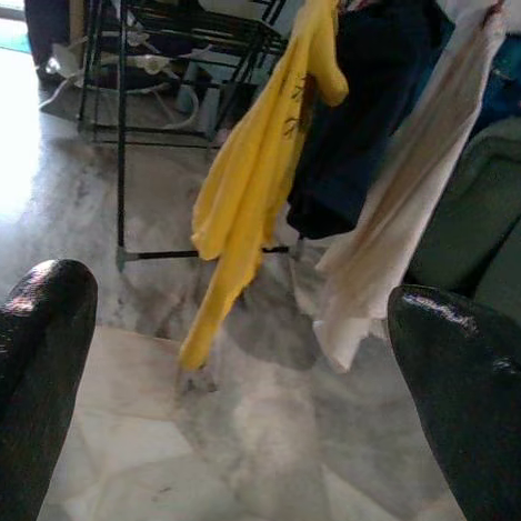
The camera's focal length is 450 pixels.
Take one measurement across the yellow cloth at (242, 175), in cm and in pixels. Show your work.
Real span ~ 11.1 cm
Opposite edges: (214, 161), (285, 197)
Span in pixels = sqrt((285 - 214)**2 + (197 - 161)**2) = 80 px
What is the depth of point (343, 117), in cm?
58.2
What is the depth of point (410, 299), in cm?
9.2
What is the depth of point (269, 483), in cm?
83.9
